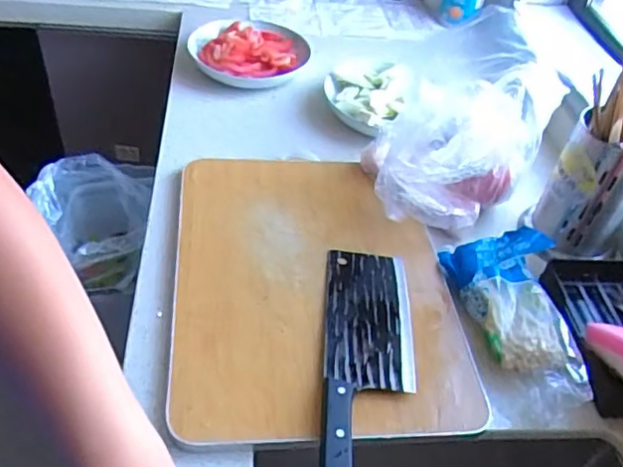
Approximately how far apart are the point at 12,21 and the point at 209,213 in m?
0.680

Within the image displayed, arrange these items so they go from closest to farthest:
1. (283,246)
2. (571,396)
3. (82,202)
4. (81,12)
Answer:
(571,396)
(283,246)
(82,202)
(81,12)

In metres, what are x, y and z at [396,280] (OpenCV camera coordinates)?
(0.095, 0.053, 0.675)

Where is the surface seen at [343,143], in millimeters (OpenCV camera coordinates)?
(46, -129, 871)

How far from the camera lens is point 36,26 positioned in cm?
112.8

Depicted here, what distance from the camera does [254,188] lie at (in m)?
0.770

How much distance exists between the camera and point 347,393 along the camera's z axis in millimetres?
542

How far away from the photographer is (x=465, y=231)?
740 mm

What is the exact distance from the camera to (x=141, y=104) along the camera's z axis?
4.192 ft

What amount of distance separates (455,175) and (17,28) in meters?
0.901

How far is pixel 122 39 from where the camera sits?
1156 millimetres

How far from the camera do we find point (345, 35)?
1.155 m

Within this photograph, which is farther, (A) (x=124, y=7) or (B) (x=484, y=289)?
(A) (x=124, y=7)

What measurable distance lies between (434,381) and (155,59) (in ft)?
2.856

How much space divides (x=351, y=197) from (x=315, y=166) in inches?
3.04

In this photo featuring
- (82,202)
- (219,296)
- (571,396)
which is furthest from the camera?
(82,202)

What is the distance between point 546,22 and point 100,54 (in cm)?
88.6

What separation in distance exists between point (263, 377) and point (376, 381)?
0.105 m

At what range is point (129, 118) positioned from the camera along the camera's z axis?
131.1 cm

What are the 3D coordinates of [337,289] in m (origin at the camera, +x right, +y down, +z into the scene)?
(0.028, 0.060, 0.649)

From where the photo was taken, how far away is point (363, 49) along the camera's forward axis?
3.676 ft

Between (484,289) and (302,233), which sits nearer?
(484,289)
